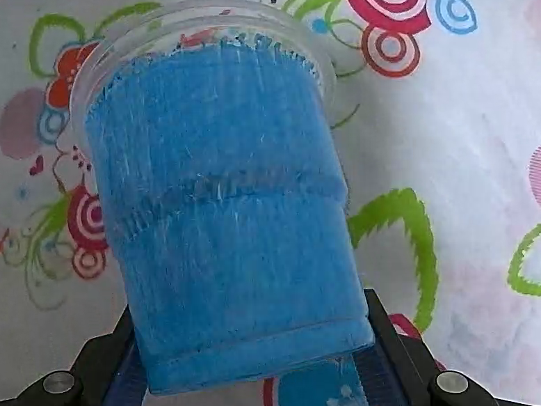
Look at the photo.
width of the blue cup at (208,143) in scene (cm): 5.3
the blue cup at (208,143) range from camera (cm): 8.4
